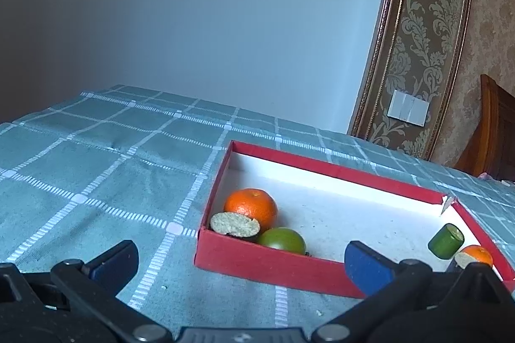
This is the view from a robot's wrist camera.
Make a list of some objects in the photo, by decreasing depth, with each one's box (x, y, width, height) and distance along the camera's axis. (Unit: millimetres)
1. cut green vegetable: [428, 223, 36, 36], 272 mm
2. orange fruit: [223, 188, 55, 44], 242 mm
3. orange fruit: [460, 245, 34, 21], 233 mm
4. cut green vegetable: [210, 212, 50, 27], 214 mm
5. green lime: [258, 228, 48, 27], 207 mm

